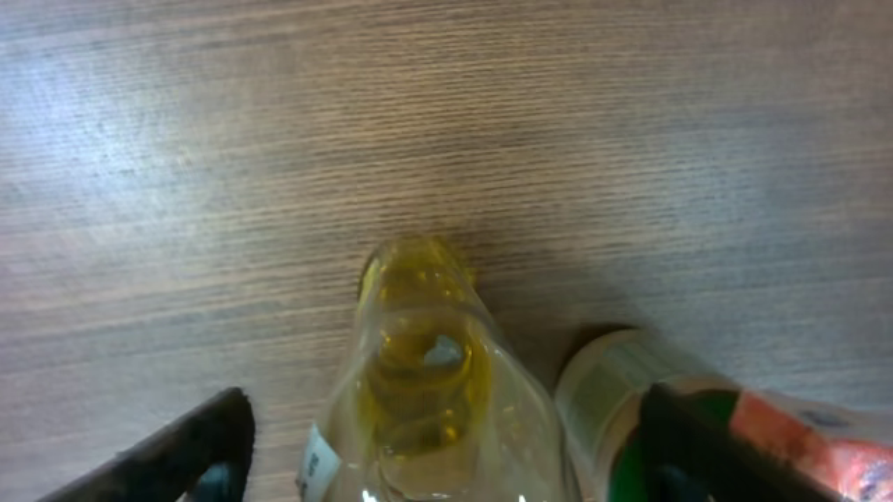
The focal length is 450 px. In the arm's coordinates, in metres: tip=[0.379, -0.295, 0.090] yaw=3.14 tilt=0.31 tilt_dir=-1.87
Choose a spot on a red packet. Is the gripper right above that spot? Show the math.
Red packet: pixel (823, 438)
Going straight down, the gripper lands at: (423, 293)
Error right in the picture: about 0.080 m
Error up in the picture: about -0.005 m
Picture right, in the arm's axes = (cos(yaw), sin(yaw)) = (cos(3.14), sin(3.14)) = (-1.000, 0.002)
Picture up, in the arm's axes = (-sin(yaw), cos(yaw)) = (-0.002, -1.000)
Move = error right * picture right + error up * picture up = 0.080 * (-1.000, 0.002) + (-0.005) * (-0.002, -1.000) = (-0.080, 0.005) m
Goal = tip + move = (0.379, -0.295) + (-0.080, 0.005) = (0.299, -0.290) m
Distance to move = sqrt((-0.080)^2 + 0.005^2) = 0.080 m
Lined up (within 0.02 m)? 0.080 >= 0.02, so no
